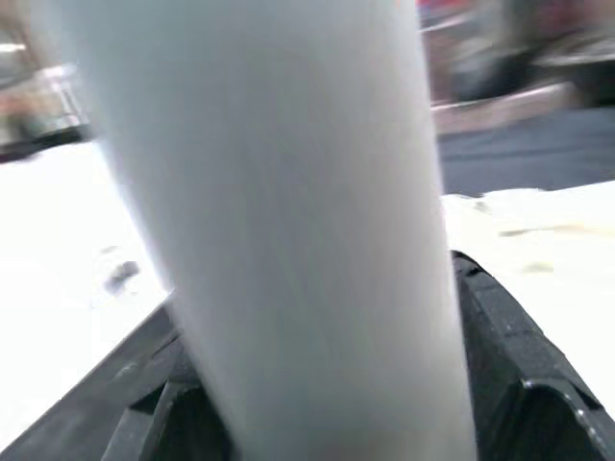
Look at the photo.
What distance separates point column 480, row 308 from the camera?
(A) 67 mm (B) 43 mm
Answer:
A
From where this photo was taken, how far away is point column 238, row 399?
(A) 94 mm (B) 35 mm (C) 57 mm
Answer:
C
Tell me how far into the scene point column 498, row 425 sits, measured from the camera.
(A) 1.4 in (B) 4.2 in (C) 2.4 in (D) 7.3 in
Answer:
C
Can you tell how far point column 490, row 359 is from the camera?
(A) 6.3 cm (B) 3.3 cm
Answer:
A
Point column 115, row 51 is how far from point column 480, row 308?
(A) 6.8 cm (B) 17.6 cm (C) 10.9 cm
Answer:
A
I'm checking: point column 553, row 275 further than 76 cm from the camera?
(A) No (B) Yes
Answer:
A
